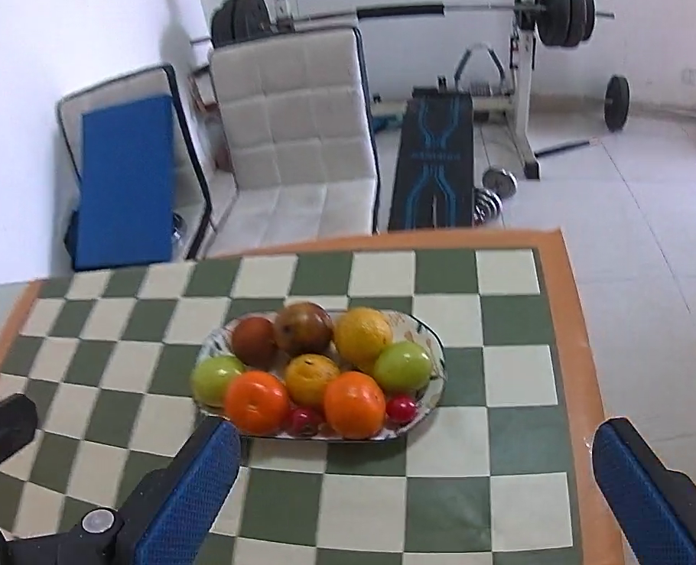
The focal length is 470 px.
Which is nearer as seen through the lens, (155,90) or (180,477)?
(180,477)

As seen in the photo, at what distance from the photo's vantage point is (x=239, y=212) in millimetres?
1258

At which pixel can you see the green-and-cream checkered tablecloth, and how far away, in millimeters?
[456, 537], 374 millimeters

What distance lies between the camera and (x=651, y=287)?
54.22 inches

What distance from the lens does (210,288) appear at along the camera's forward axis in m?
0.639

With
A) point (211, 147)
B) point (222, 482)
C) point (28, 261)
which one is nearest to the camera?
point (222, 482)

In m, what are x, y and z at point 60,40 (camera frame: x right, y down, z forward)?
(-0.906, -0.727, 1.109)

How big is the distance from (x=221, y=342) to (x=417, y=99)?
1.756 metres

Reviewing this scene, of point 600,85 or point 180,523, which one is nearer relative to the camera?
point 180,523

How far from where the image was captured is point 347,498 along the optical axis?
16.47 inches

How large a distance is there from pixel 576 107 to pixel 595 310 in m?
1.397

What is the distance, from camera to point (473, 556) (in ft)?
1.179

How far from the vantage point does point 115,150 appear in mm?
1122

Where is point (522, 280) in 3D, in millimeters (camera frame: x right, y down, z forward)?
(215, -2, 559)

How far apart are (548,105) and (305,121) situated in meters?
1.646

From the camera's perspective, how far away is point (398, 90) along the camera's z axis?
222.6cm

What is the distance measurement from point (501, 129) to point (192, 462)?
2.357 meters

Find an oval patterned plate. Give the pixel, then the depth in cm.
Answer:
(431, 396), 45.3 cm

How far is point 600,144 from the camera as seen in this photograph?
1.984 metres
